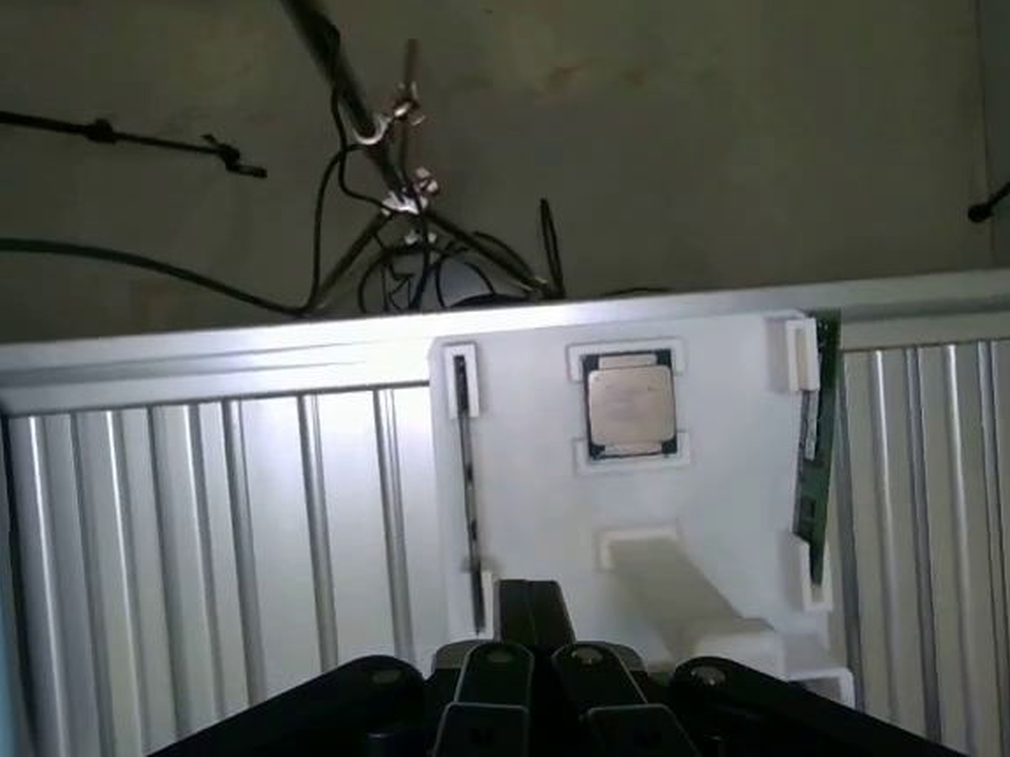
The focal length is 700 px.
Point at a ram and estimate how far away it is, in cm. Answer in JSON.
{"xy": [819, 442], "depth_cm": 33.6}
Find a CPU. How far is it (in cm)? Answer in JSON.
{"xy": [630, 400], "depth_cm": 33.9}
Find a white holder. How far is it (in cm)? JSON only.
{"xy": [692, 493], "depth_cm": 35.2}
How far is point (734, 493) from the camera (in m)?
0.353
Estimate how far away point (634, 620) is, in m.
0.352
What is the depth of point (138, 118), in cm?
122.7
